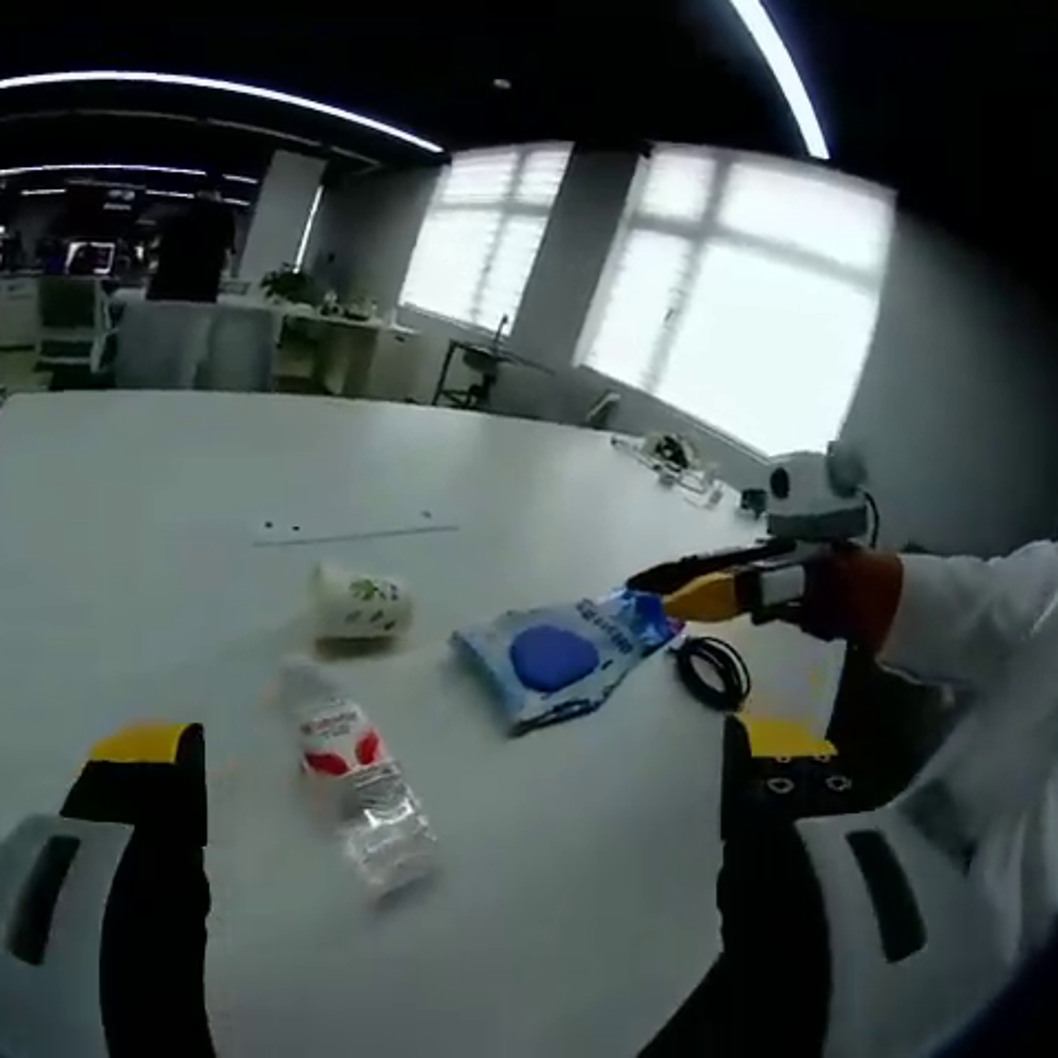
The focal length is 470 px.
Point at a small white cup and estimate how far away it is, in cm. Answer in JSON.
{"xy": [358, 605], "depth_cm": 36.9}
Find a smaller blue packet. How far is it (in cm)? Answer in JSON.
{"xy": [646, 622], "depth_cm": 54.9}
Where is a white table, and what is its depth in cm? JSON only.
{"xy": [78, 530], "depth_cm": 37.7}
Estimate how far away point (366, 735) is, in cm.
25.5
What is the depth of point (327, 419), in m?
0.922
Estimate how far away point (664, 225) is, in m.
2.298
